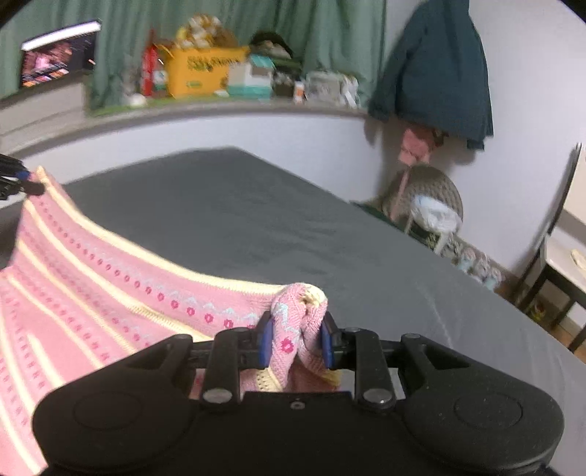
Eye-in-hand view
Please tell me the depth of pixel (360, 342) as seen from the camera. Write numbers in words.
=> Nine centimetres.
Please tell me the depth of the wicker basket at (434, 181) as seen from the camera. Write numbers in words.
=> One hundred thirty-eight centimetres.
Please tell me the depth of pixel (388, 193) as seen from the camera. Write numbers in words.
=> One hundred fifty-seven centimetres.
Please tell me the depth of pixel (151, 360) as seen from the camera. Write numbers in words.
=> Seven centimetres.
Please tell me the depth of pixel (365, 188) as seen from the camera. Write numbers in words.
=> One hundred fifty-two centimetres.
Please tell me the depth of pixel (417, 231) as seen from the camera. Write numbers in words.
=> One hundred twenty-six centimetres.
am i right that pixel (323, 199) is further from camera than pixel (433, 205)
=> Nope.
